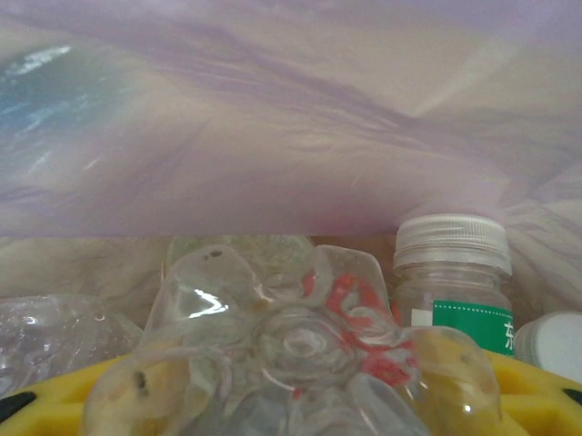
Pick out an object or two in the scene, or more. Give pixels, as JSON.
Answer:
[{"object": "pink bag", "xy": [274, 136]}, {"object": "green label", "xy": [473, 326]}]

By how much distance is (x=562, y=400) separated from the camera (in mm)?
59

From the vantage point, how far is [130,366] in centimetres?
7.4

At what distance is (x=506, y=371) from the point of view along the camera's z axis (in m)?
0.069

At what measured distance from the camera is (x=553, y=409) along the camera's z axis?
5.7 centimetres

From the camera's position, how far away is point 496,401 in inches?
2.31

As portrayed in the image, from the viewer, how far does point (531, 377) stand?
2.60 inches

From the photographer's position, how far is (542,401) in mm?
58
